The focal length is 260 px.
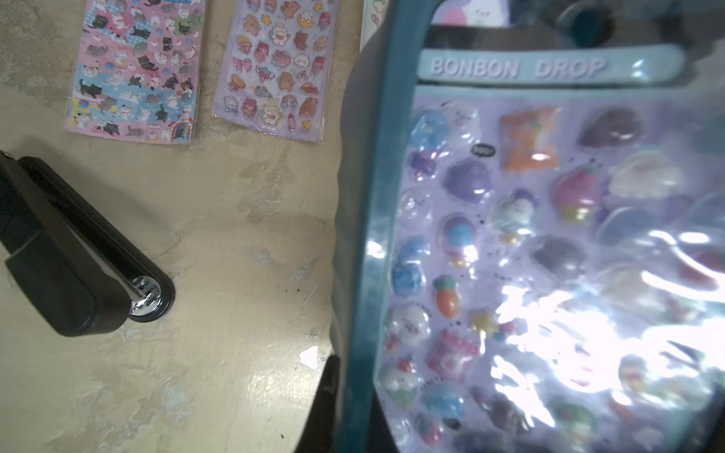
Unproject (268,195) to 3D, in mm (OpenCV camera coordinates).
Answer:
(-86, -26, 231)

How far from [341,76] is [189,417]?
1.023 feet

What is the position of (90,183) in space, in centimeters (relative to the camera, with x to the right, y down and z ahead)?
(-22.1, -3.3, 19.7)

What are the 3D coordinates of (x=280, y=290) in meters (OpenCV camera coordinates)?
(-0.074, 0.053, 0.228)

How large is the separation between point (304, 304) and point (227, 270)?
0.072 metres

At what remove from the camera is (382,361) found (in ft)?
0.389

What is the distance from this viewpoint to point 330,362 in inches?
3.23

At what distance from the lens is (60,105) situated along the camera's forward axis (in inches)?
7.63

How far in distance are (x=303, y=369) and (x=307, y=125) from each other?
0.207 meters

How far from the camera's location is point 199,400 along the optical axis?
0.684 feet

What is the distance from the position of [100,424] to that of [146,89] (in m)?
0.254

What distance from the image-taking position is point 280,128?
9.24 inches

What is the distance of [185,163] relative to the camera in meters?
0.215

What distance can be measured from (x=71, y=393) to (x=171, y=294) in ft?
0.315

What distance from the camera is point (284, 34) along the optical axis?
240mm

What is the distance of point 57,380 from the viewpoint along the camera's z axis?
0.609 feet

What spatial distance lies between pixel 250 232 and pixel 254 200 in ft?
0.090

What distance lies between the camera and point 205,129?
22.0cm
